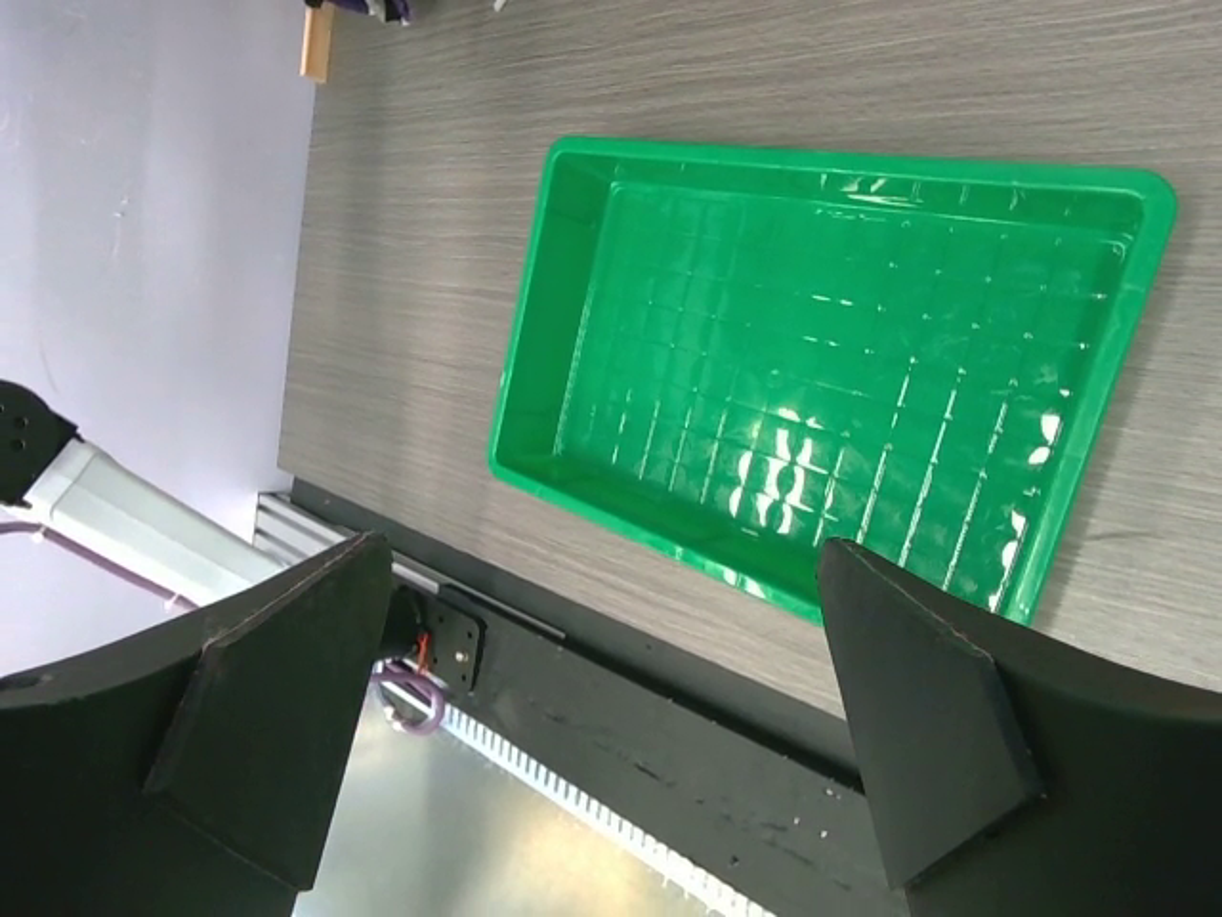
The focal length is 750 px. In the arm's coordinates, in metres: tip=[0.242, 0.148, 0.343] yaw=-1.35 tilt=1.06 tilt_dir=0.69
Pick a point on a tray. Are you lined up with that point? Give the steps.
Tray: pixel (778, 352)
Going straight down, the gripper lands at: (981, 504)
Offset right in the picture ≈ -0.120 m
Offset up in the picture ≈ 0.094 m
Picture right, in the arm's axes = (cos(yaw), sin(yaw)) = (cos(-1.35), sin(-1.35)) = (0.219, -0.976)
Picture up, in the arm's axes = (-sin(yaw), cos(yaw)) = (0.976, 0.219)
Move = offset right × picture right + offset up × picture up = -0.120 × (0.219, -0.976) + 0.094 × (0.976, 0.219) = (0.065, 0.138) m
Target = tip + move = (0.242, 0.148) + (0.065, 0.138) = (0.307, 0.286) m
Length of the move = √(0.065² + 0.138²) = 0.153 m
Lined up (within 0.02 m)? 0.153 ≥ 0.02, so no
